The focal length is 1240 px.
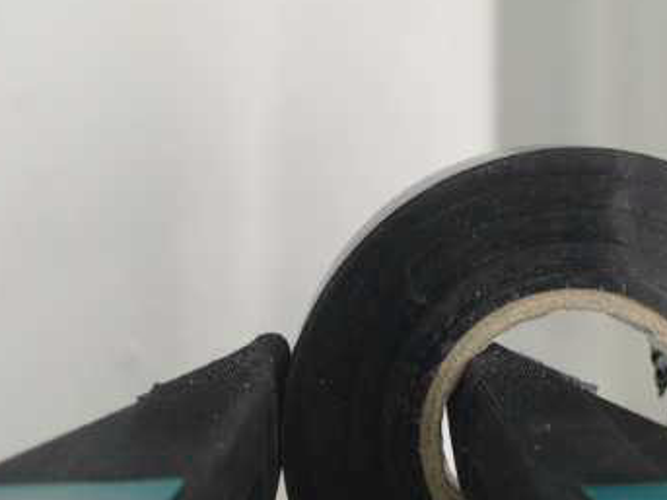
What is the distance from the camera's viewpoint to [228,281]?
25.1 cm

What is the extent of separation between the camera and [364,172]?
250 mm

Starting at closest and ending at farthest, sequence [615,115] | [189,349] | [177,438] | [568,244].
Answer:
[177,438], [568,244], [615,115], [189,349]

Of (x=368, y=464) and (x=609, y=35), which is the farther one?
(x=609, y=35)

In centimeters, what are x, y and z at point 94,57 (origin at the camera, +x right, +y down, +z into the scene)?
(-4.9, -3.9, 26.0)

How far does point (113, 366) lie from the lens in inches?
9.92

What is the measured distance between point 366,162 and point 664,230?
109mm

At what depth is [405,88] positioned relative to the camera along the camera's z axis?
250mm

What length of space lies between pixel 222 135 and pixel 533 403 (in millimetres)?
147

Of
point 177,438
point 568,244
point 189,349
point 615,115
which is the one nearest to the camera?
point 177,438

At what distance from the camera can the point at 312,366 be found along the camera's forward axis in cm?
14.8

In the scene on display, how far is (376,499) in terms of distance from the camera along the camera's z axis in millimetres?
150

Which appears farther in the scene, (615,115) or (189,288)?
(189,288)

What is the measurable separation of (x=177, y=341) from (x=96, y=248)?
0.084 ft

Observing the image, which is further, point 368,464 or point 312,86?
point 312,86

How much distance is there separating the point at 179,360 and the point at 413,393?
0.363 ft

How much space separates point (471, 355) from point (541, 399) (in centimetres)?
2.7

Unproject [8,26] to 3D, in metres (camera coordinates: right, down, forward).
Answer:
(-0.067, -0.046, 0.262)

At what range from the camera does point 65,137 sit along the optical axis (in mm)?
259

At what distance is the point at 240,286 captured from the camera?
0.821 feet

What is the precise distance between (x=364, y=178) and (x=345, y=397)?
0.106 metres

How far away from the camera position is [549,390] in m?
0.123

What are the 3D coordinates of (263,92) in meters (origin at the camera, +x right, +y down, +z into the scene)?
(-0.014, -0.032, 0.254)
